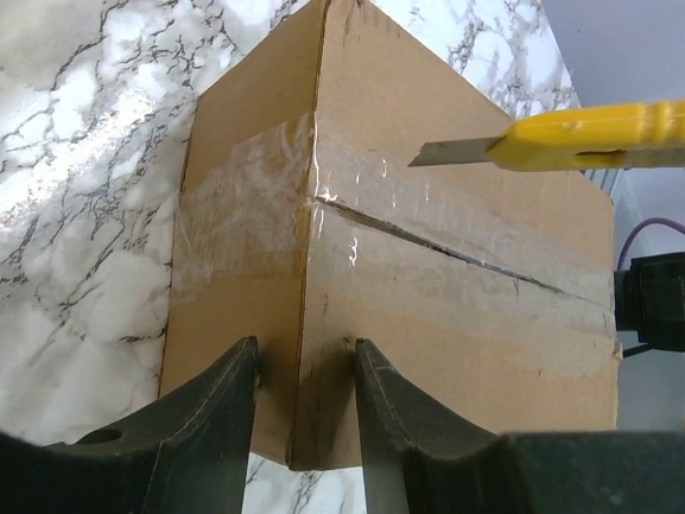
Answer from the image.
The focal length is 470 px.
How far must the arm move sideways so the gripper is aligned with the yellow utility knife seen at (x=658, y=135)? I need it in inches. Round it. Right: 3 in
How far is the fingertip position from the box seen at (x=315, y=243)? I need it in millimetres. 34 mm
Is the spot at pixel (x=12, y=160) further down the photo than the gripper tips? No
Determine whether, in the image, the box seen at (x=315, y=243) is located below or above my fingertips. Above
